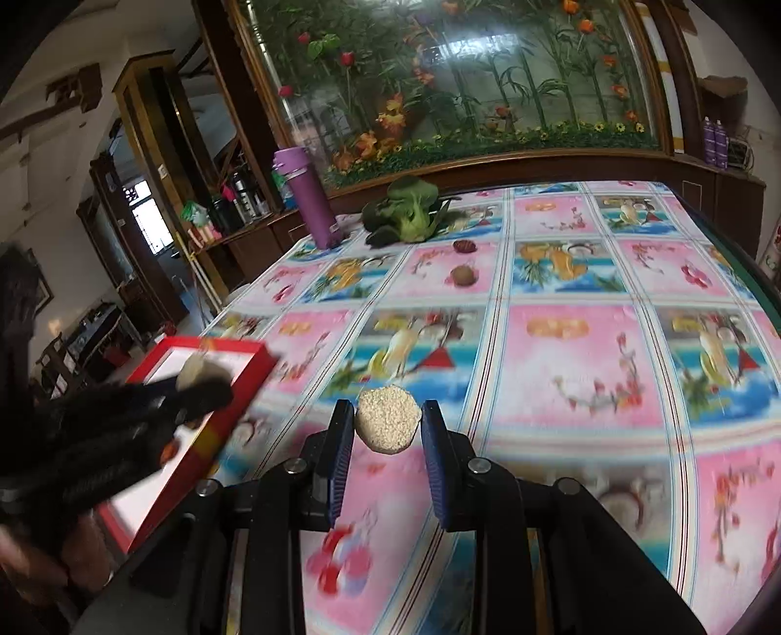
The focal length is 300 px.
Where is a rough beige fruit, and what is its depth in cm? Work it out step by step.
Pixel: (389, 413)
Opposite edges: (384, 453), (392, 384)
Span in the image = √((392 − 384)² + (453 − 384)²) = 69 px
Real span ≈ 2.8 cm
Depth = focal length × real span / span in the image = 300 × 2.8 / 69 = 12.2 cm
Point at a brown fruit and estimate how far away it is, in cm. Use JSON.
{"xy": [462, 276], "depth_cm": 29.8}
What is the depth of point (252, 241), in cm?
151.1
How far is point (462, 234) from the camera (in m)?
0.419
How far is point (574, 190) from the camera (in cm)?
40.3
